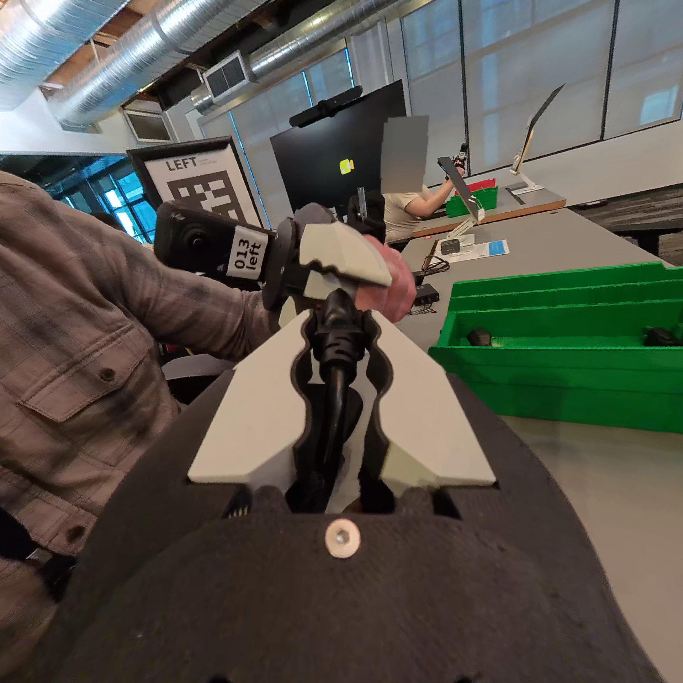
From the lens, the spot at pixel x=255, y=49 is about 399.5 centimeters away.
distance from the spot at pixel x=206, y=377 to the spot at pixel x=442, y=44 is roughly 525.1 centimeters
Looking through the camera, the spot at pixel x=337, y=249 is about 14.8 centimeters away.
The estimated distance from the spot at pixel x=530, y=74 to the spot at pixel x=255, y=49 is 365.8 centimeters.
